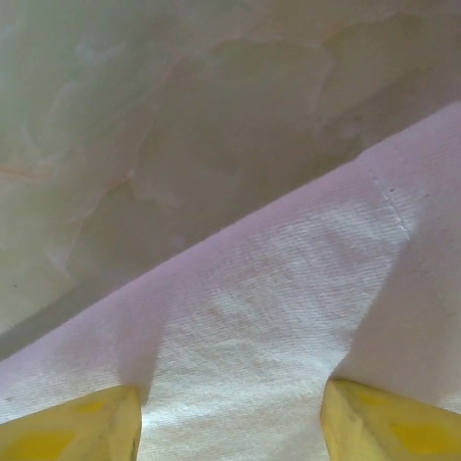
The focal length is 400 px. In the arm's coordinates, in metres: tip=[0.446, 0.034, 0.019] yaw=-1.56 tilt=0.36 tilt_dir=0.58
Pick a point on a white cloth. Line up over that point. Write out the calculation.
White cloth: at (403, 265)
Where the gripper would land: (234, 398)
Gap right in the picture: about 0.037 m
Gap up in the picture: about 0.033 m
Picture right, in the arm's axes = (cos(yaw), sin(yaw)) = (cos(-1.56), sin(-1.56)) = (0.011, -1.000)
Picture up, in the arm's axes = (-sin(yaw), cos(yaw)) = (1.000, 0.011)
Move = gap right * picture right + gap up * picture up = 0.037 * (0.011, -1.000) + 0.033 * (1.000, 0.011) = (0.033, -0.037) m
Goal = tip + move = (0.446, 0.034) + (0.033, -0.037) = (0.479, -0.003) m
Distance to move = sqrt(0.033^2 + (-0.037)^2) = 0.050 m
Lined up to begin with (within 0.02 m)? 0.050 >= 0.02, so no
